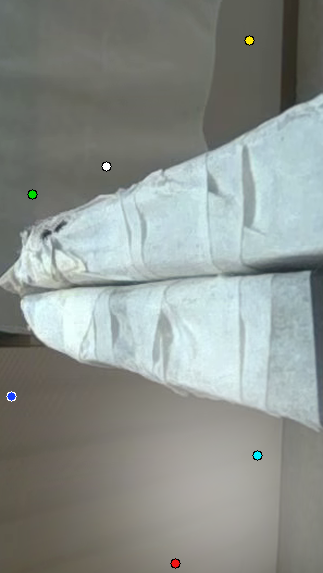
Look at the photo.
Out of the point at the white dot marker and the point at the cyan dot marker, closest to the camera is the point at the white dot marker.
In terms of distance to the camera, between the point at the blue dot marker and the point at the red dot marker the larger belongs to the point at the red dot marker.
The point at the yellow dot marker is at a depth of 0.73 metres.
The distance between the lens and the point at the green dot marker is 0.49 metres.
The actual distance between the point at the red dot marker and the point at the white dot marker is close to 0.35 metres.
